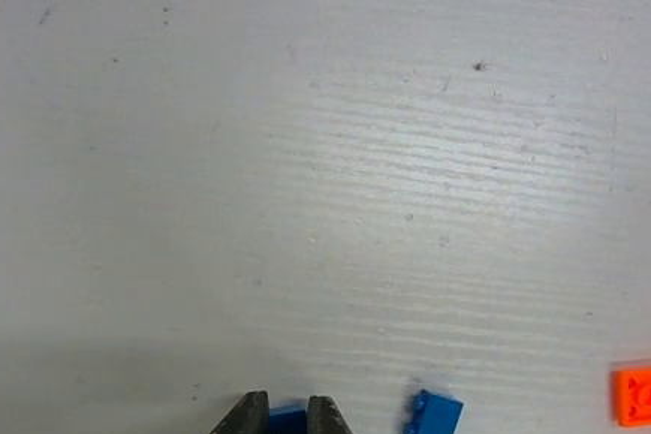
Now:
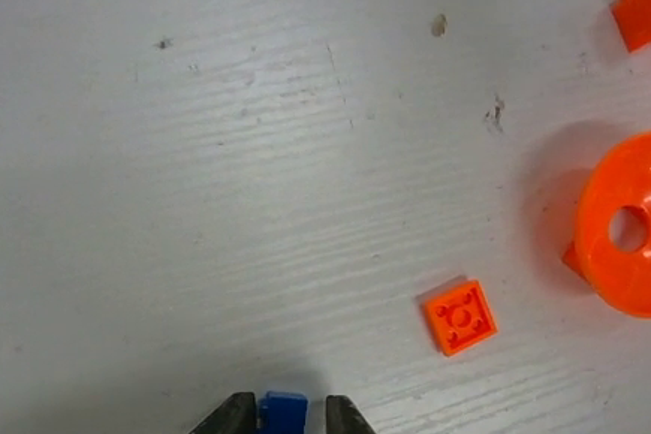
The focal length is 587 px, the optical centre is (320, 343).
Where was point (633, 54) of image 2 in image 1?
out of view
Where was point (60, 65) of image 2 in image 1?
[388, 55]
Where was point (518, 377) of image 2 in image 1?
out of view
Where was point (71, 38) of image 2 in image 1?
[405, 35]
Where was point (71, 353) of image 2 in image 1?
[299, 302]
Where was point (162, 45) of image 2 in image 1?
[477, 67]
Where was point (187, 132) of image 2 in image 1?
[470, 148]
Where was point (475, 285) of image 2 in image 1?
out of view
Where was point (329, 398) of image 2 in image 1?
on the gripper
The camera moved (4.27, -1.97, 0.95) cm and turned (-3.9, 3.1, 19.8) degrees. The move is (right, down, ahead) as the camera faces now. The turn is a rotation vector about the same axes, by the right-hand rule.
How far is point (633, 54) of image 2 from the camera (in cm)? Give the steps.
Match in image 1: out of view, so can't triangulate
Depth ≈ 16.2 cm
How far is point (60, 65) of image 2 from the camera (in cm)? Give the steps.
Match in image 1: (388, 55)
Lens distortion: small
With the camera's turn undone = (388, 55) rotated by (3.9, -3.1, -19.8) degrees = (246, 4)
Parallax in x = 246 − 60 = 186 px
Pixels from centre = 246 − 320 = -74 px
Depth = (focal length × move right − pixels from centre × move ahead) ÷ parallax = (587 × 4.27 − (-74) × 0.95) ÷ 186 = (2506.49 − (-70.3)) ÷ 186 = 2576.79 ÷ 186 = 13.9 cm
